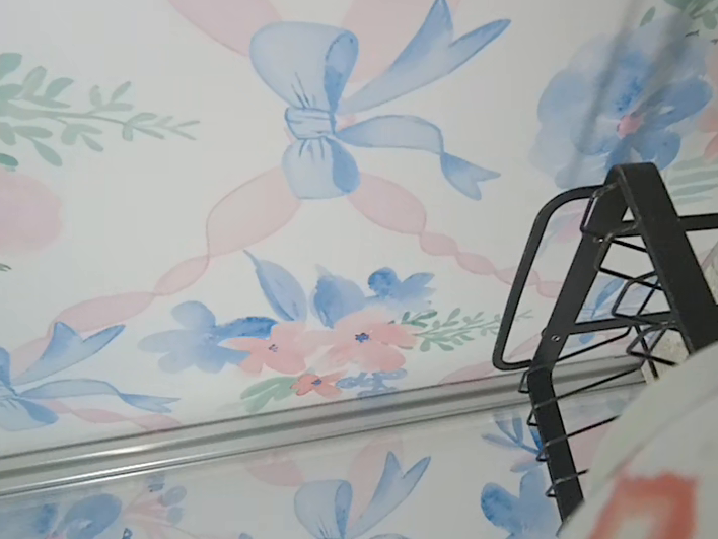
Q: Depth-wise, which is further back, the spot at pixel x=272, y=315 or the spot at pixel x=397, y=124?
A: The spot at pixel x=272, y=315
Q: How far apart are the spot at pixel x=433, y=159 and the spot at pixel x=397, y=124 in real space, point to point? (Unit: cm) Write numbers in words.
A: Four centimetres
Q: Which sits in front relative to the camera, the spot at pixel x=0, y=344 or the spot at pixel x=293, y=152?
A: The spot at pixel x=293, y=152
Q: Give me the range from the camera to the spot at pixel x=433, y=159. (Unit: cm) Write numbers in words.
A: Fifty centimetres
